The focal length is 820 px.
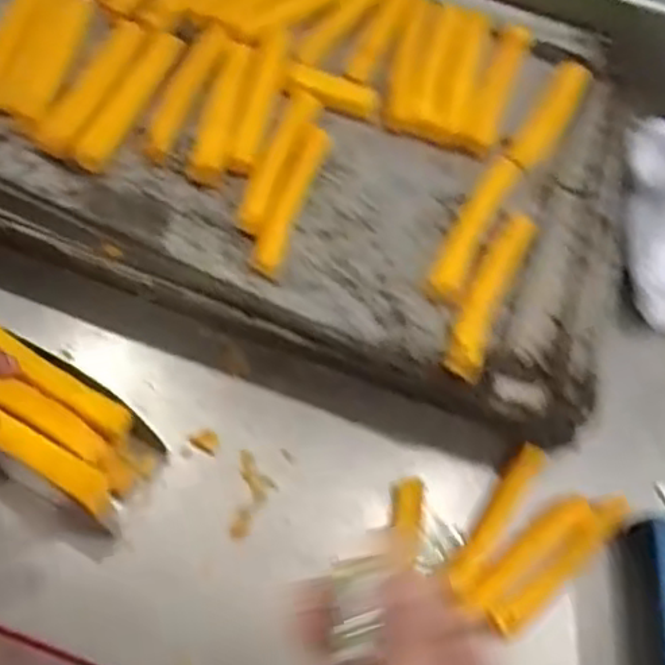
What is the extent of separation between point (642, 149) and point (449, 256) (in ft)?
0.676

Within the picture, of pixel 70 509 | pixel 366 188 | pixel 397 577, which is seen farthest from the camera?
pixel 366 188

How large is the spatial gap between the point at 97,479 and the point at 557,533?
0.308 meters

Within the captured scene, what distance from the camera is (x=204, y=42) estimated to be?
611mm

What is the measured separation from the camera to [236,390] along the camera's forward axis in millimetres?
574

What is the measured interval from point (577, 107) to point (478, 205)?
136mm

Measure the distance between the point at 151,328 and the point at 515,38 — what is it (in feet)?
1.203

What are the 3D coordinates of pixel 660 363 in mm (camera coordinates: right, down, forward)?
(237, 23, 633)

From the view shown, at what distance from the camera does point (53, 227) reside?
543 millimetres

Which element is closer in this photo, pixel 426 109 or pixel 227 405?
pixel 227 405

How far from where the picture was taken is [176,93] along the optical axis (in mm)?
594

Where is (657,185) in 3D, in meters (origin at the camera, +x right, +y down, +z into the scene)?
(0.245, -0.112, 0.663)

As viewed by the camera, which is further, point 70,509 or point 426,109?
point 426,109

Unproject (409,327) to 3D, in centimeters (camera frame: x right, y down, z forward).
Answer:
(5.0, -0.4, 55.9)

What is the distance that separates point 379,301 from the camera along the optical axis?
0.564m

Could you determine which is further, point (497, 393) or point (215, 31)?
point (215, 31)

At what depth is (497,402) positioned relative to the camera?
1.766 ft

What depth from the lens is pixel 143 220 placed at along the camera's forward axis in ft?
1.796

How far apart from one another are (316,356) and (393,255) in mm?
93

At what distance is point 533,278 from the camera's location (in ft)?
1.946

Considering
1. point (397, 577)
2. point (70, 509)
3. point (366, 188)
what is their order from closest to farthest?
1. point (397, 577)
2. point (70, 509)
3. point (366, 188)

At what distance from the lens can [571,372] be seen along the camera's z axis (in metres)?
0.580

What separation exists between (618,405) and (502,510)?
12.5 centimetres
